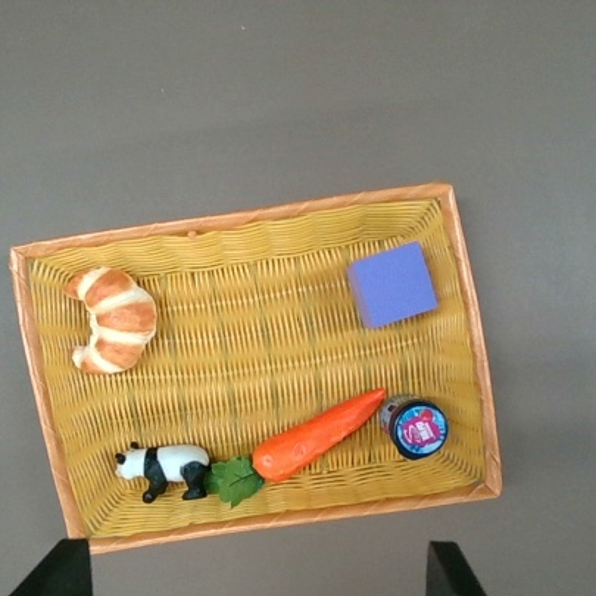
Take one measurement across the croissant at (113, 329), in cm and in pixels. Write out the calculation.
Physical span ~ 9.5 cm
Opposite edges: (105, 268), (119, 371)
Span in the image = sqrt((119 - 105)**2 + (371 - 268)**2) = 104 px
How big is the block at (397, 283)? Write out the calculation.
Physical span ~ 6.7 cm
Opposite edges: (355, 298), (429, 273)
Span in the image = sqrt((429 - 355)**2 + (298 - 273)**2) = 78 px
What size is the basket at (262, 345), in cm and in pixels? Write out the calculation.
Physical span ~ 39.7 cm
Opposite edges: (37, 403), (482, 336)
Span in the image = sqrt((482 - 37)**2 + (403 - 336)**2) = 450 px
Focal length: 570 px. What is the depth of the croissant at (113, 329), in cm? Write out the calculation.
Distance from the camera = focal length * physical span / span in the image = 570 * 9.5 / 104 = 52.1 cm
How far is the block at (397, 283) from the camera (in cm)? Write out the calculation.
Distance from the camera = focal length * physical span / span in the image = 570 * 6.7 / 78 = 49.0 cm
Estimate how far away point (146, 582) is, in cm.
57.5
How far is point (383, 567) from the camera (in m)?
0.575
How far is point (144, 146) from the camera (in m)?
0.553
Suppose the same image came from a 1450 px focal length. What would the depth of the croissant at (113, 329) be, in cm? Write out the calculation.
Distance from the camera = focal length * physical span / span in the image = 1450 * 9.5 / 104 = 132.5 cm
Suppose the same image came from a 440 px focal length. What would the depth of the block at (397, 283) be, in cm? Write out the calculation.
Distance from the camera = focal length * physical span / span in the image = 440 * 6.7 / 78 = 37.8 cm
